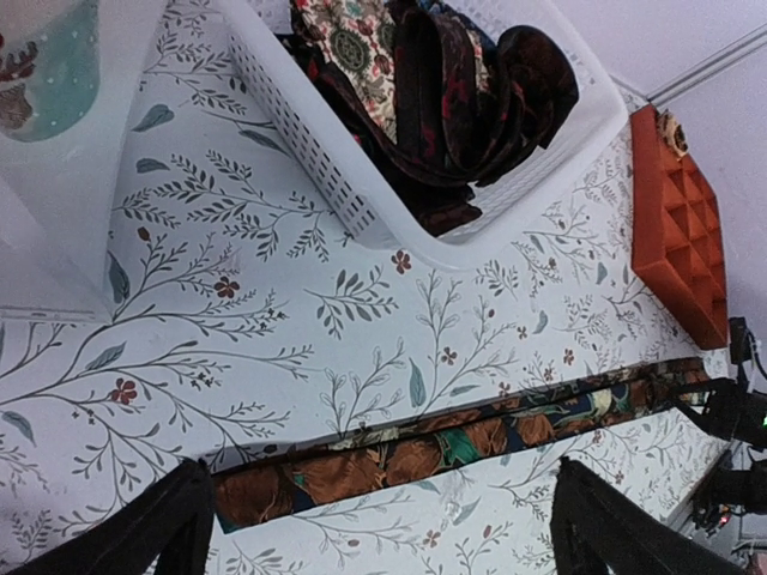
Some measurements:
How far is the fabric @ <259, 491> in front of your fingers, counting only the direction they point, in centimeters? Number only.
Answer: 7.0
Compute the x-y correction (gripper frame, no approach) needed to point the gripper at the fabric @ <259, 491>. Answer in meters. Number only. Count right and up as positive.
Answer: (-0.069, -0.107)
